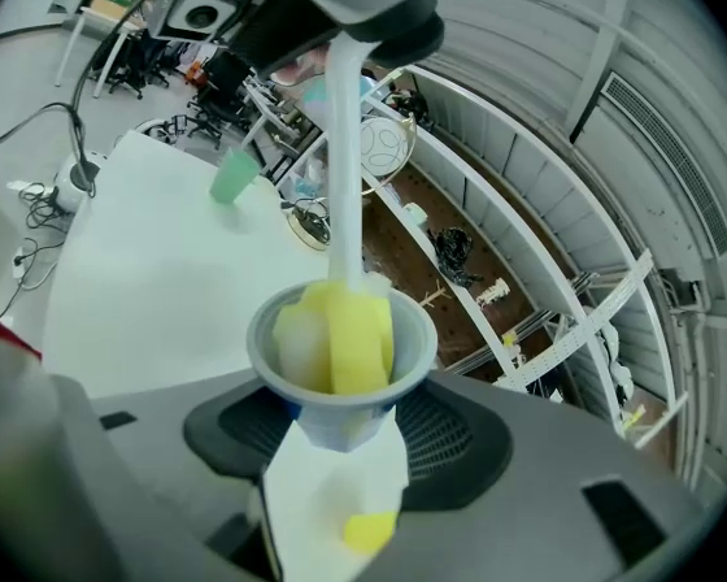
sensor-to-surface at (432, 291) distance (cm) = 164
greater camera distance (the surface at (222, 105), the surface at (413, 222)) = surface at (222, 105)
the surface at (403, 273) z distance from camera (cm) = 174
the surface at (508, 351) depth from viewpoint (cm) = 98
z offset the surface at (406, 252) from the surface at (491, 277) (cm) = 31
